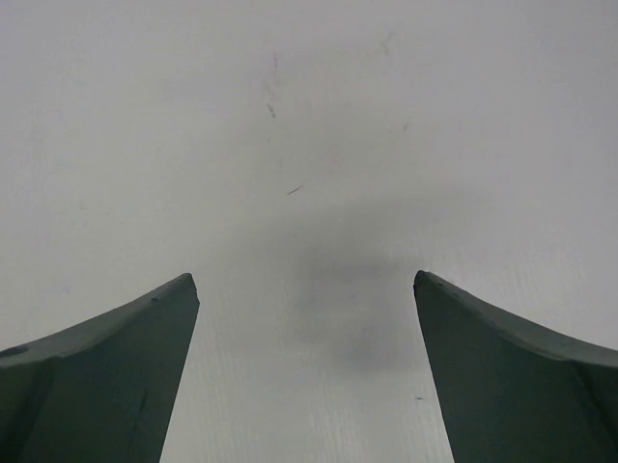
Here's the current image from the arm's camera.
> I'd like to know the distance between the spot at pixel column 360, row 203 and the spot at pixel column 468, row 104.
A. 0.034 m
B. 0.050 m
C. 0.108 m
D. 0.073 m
C. 0.108 m
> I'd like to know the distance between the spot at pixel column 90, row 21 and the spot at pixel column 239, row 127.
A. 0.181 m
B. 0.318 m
A. 0.181 m
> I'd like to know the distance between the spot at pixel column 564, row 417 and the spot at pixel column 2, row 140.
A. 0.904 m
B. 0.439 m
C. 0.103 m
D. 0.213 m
B. 0.439 m
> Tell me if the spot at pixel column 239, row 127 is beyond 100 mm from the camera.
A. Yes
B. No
A. Yes
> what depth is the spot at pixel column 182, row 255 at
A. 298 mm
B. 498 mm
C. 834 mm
A. 298 mm
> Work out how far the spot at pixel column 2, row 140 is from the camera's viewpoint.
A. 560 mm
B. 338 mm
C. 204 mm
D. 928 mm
B. 338 mm
